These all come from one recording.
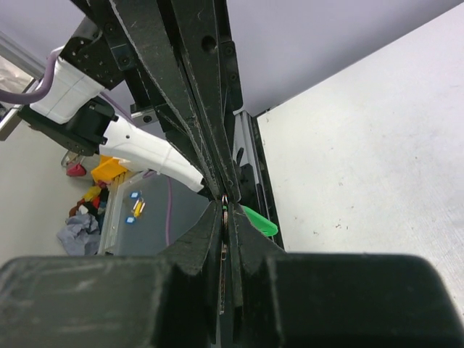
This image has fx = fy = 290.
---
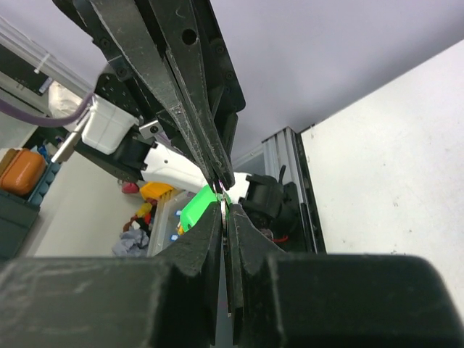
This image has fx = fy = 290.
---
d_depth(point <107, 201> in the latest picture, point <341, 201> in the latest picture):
203 cm
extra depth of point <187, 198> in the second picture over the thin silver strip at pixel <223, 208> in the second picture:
81 cm
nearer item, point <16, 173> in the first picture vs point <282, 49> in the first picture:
point <282, 49> in the first picture
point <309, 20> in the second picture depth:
57 cm
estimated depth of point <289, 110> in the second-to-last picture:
71 cm
